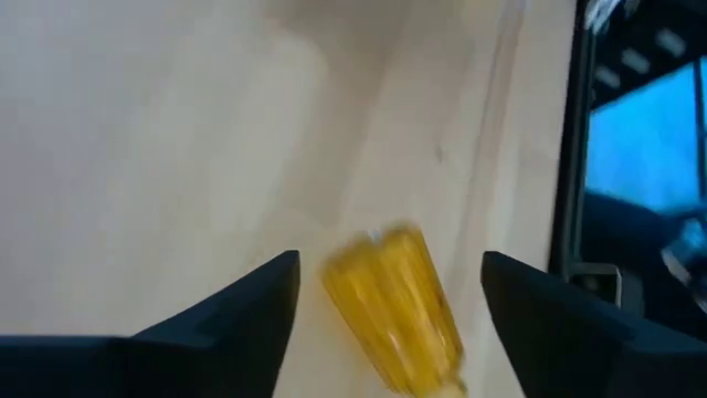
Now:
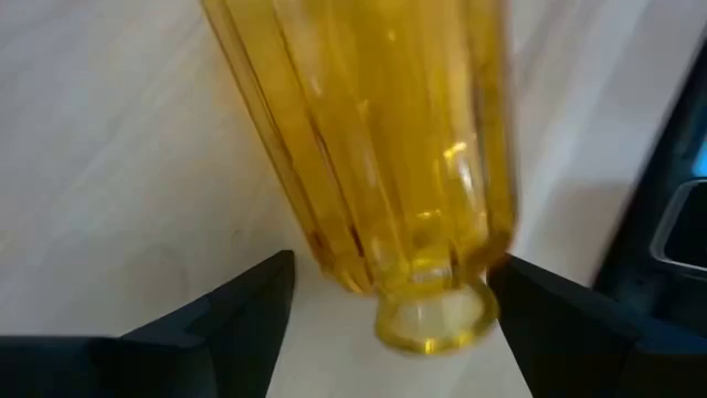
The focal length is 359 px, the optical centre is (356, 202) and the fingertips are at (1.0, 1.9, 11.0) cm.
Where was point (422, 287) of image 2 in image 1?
[429, 388]
